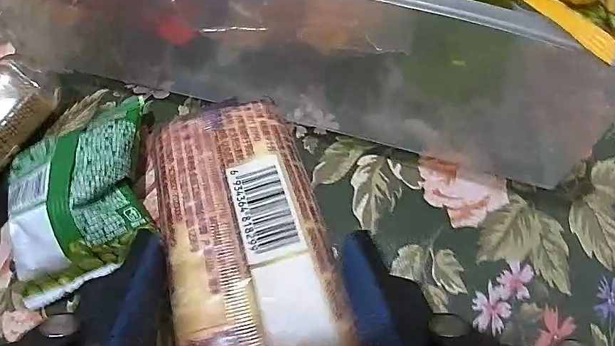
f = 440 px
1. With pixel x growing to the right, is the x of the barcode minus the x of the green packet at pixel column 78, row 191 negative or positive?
Positive
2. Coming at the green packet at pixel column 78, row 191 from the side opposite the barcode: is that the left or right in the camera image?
Left
